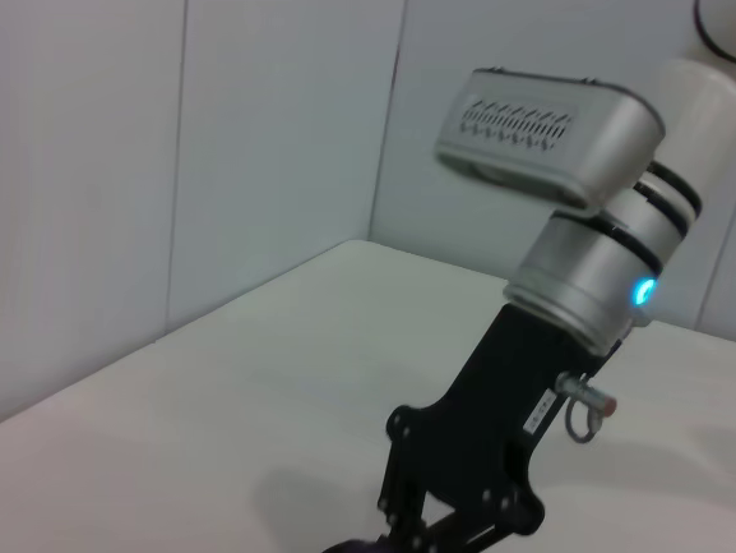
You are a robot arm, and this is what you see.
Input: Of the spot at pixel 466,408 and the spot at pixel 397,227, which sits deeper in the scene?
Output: The spot at pixel 397,227
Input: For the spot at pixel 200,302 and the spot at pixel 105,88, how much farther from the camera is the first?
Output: ~18.1 centimeters
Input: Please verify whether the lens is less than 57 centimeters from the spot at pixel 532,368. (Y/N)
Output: Y
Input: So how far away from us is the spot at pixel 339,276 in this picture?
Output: ~82.6 centimeters
